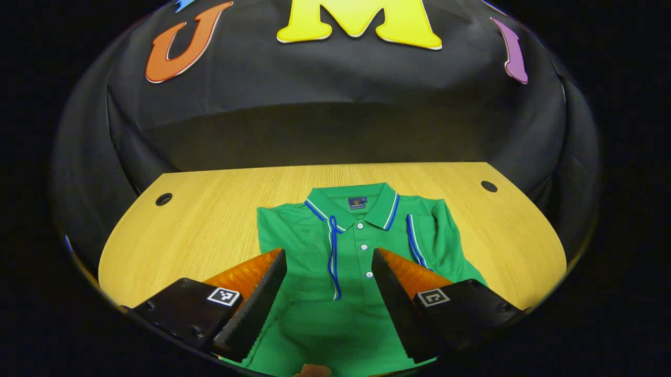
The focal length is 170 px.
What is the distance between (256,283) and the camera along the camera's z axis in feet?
0.26

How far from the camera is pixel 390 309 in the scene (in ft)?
0.26

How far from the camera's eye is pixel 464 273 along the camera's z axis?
158 mm

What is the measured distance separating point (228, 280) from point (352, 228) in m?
0.20

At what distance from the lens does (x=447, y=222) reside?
24.9 centimetres

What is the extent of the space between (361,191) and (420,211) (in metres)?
0.12

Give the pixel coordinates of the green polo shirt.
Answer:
(335, 313)

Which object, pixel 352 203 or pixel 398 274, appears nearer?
pixel 398 274

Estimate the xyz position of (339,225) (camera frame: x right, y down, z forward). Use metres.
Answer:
(0.008, 0.061, 0.253)

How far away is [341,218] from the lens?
263mm

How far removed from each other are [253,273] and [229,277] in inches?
0.69

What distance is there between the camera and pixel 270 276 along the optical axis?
0.09 metres

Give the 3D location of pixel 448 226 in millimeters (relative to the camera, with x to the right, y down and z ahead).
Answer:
(200, 73, 241)

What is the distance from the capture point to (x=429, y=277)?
8.2 cm

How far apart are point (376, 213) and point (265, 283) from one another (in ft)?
0.71

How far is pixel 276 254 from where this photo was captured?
0.12 metres

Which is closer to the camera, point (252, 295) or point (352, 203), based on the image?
point (252, 295)
